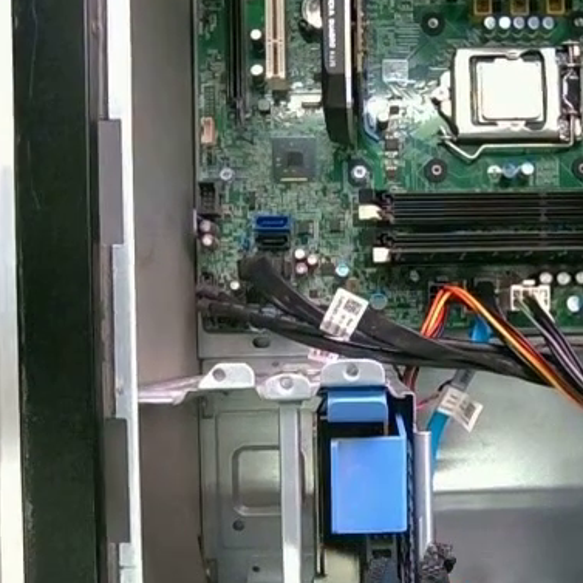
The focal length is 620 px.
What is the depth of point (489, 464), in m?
0.328
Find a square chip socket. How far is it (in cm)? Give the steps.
Pixel: (515, 98)
Opposite edges: (433, 99), (582, 93)
Size in the image = sqrt((582 - 433)^2 + (99 - 93)^2) = 149 px
Actual size: about 7.5 cm
Depth = focal length * actual size / size in the image = 620 * 7.5 / 149 = 31.2 cm
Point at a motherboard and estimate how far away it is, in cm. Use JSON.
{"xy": [416, 130], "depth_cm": 30.8}
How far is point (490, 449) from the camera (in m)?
0.328
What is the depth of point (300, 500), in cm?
17.2
